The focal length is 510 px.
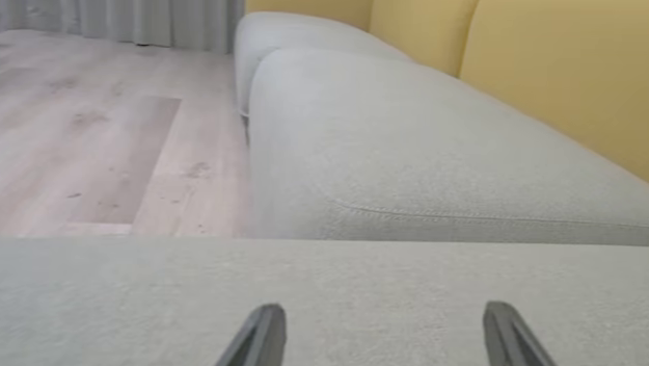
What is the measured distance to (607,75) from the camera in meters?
0.935

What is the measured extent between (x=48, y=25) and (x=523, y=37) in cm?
304.7

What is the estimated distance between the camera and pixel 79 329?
235mm

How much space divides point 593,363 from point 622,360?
0.020 meters

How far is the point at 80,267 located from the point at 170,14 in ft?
11.317

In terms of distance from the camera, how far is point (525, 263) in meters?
0.355

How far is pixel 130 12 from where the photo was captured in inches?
134.71

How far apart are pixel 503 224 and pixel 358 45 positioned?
1.300 meters

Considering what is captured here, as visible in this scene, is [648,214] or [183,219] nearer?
[648,214]

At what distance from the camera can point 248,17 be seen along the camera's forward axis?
2427 mm

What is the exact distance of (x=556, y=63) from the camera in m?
1.114

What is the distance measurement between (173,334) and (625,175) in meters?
0.729

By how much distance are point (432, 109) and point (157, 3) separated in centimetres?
294.5

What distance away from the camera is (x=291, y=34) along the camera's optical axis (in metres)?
1.785

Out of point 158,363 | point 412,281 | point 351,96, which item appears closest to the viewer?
point 158,363

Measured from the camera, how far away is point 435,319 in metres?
0.262

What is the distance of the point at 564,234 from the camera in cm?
56.8

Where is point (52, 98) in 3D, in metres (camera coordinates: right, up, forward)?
(-0.981, 0.295, 2.028)

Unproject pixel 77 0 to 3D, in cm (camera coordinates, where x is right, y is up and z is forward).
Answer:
(-144.2, 105.1, 336.7)

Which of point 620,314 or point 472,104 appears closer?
point 620,314

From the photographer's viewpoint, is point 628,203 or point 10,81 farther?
point 10,81

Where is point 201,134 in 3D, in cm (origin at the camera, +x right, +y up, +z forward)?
(-40.9, 15.4, 183.2)

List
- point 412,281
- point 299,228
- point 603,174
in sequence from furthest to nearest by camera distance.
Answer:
point 603,174, point 299,228, point 412,281
